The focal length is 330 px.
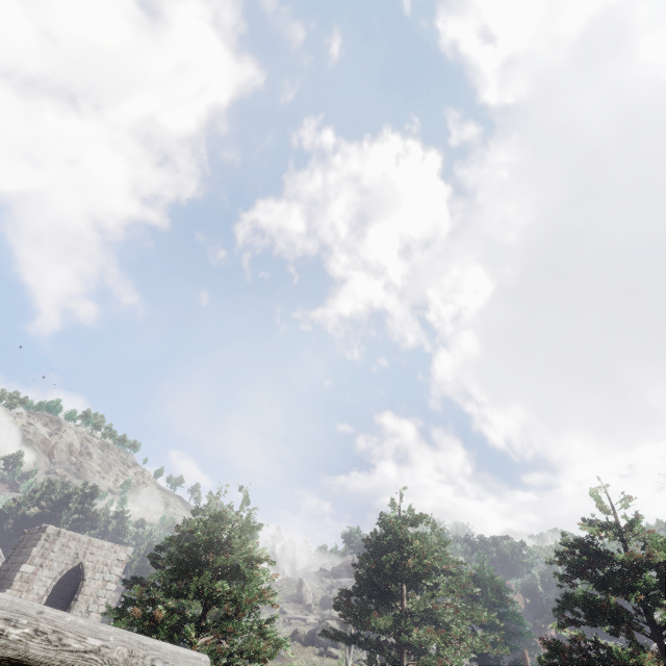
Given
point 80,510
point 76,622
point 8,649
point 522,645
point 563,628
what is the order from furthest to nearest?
point 80,510, point 522,645, point 563,628, point 76,622, point 8,649

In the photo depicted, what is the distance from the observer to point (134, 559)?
5444 centimetres

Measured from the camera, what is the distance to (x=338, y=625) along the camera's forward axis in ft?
130

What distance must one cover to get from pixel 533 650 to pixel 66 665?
47.0m

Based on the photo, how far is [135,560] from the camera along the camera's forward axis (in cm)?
5466

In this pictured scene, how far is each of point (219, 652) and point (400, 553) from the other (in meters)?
10.9

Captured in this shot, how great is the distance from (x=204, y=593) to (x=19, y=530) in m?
62.3

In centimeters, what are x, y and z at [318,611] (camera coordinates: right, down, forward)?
(-259, 5128, 6134)

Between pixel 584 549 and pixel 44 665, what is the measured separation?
1453 cm

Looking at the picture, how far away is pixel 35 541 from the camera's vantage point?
21.2 metres

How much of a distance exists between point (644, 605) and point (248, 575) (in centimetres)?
1224

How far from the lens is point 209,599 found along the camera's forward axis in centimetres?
1069

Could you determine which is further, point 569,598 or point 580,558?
point 580,558

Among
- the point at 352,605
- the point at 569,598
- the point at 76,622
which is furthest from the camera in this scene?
the point at 352,605

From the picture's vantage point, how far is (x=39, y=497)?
5000 cm

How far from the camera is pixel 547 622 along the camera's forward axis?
179 feet

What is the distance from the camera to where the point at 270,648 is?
30.1 ft

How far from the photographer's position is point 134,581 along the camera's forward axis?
16.9 metres

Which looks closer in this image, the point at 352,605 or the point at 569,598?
the point at 569,598

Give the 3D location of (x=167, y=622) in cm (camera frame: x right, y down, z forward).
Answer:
(-452, 789, 907)

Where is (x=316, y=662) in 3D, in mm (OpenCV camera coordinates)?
(-1589, 32454, 32812)

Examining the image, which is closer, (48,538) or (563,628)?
(563,628)

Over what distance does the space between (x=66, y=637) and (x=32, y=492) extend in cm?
6496
